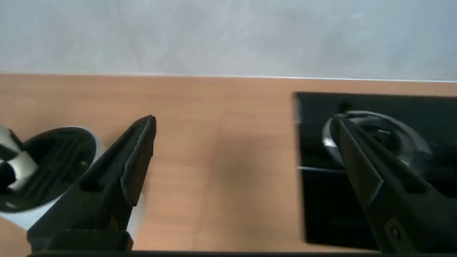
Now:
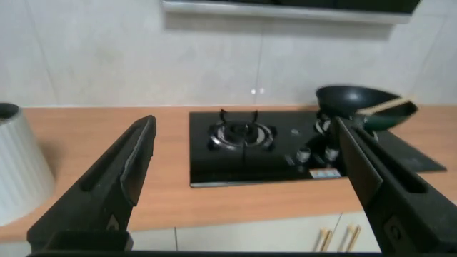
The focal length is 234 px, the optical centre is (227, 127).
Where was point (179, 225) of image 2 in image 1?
out of view
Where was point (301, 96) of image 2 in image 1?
out of view
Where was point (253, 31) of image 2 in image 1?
out of view
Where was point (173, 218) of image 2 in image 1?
out of view
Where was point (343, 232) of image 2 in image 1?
out of view
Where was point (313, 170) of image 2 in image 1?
out of view
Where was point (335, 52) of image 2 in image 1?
out of view
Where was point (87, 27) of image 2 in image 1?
out of view
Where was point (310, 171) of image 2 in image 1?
out of view
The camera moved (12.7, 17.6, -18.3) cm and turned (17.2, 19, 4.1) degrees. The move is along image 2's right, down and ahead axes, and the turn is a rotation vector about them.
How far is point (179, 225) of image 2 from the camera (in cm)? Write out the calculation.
Match in image 1: out of view, so can't triangulate
Estimated depth ≈ 48.9 cm
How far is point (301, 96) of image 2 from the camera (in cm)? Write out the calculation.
Match in image 1: out of view, so can't triangulate
Estimated depth ≈ 112.9 cm
